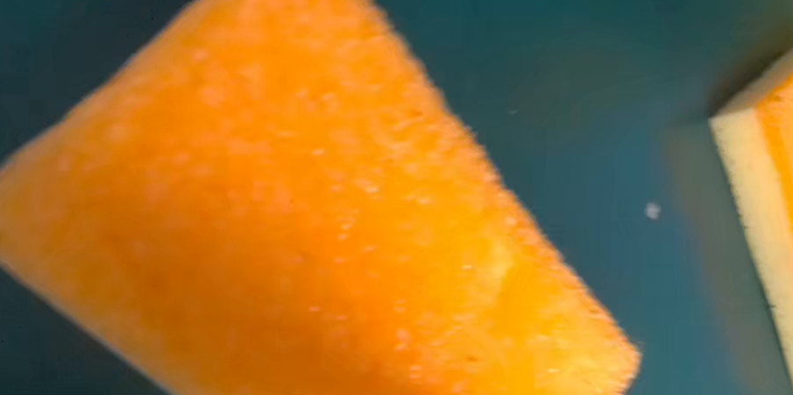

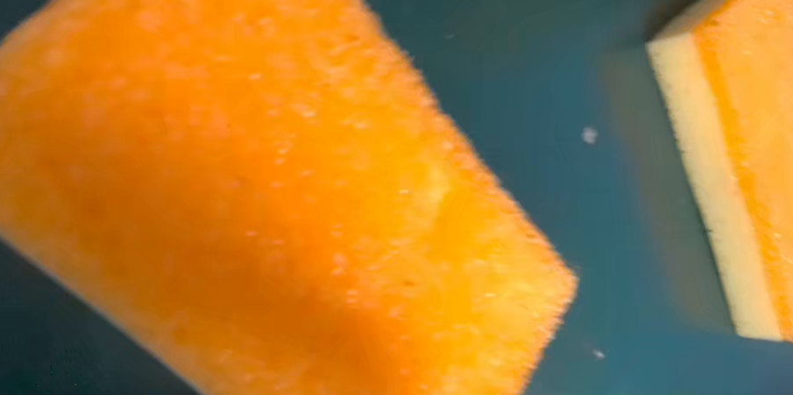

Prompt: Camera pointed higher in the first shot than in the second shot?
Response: yes

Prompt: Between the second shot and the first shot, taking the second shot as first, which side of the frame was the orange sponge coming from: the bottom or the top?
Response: the top

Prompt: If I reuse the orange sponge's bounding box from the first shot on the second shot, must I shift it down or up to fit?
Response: up

